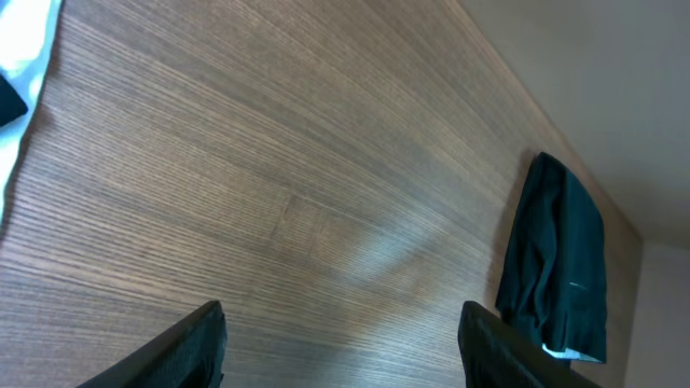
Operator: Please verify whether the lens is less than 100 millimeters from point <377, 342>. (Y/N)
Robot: N
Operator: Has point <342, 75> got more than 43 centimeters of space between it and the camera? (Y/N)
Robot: N
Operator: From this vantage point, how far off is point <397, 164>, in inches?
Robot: Roughly 13.4 inches.
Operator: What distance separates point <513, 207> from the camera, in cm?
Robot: 47.3 centimeters.
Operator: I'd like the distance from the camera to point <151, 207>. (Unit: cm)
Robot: Roughly 21.3 centimeters.
